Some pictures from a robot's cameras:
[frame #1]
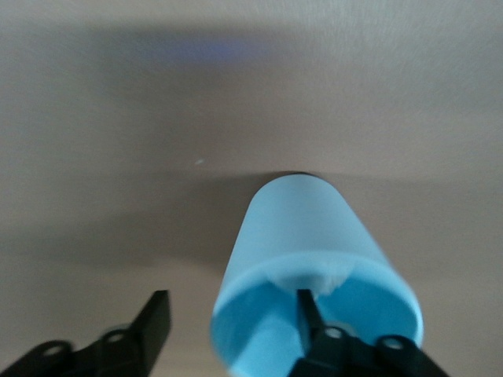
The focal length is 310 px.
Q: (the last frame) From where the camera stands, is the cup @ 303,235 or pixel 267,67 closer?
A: the cup @ 303,235
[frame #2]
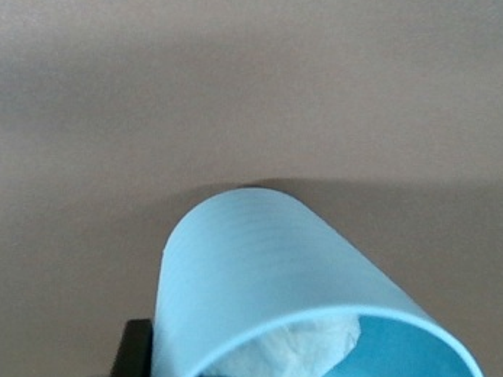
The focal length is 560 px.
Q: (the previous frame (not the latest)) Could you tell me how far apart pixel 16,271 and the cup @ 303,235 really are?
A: 21.6 centimetres
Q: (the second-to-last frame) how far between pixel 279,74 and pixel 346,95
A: 3.5 centimetres
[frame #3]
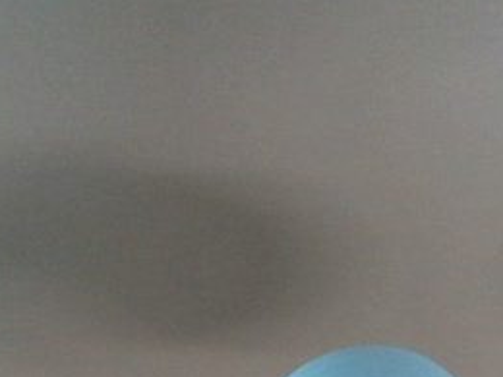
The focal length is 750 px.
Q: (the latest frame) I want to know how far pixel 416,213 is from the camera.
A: 27.4 centimetres
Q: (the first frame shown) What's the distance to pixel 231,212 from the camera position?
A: 18.5 centimetres
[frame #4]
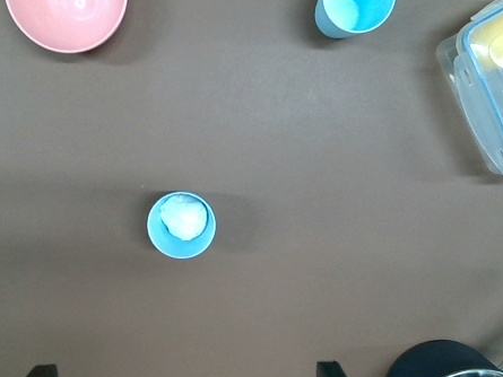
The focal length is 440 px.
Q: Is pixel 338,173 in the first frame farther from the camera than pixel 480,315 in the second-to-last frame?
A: no
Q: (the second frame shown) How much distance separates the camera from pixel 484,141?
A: 17.6 centimetres
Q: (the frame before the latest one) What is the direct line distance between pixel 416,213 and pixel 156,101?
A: 10.2 centimetres
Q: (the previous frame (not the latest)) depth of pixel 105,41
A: 27.0 centimetres
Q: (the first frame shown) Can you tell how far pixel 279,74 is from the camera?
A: 15.0 centimetres
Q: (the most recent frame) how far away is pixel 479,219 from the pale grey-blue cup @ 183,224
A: 39.3 centimetres
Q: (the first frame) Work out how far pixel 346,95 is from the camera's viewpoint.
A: 15.3 centimetres
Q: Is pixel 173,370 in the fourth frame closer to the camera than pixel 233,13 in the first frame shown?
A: no
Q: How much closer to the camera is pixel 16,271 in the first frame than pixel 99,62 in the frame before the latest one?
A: 5.8 centimetres
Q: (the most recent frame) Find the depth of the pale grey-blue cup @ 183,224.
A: 54.7 centimetres
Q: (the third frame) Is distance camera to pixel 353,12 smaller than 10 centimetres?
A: no
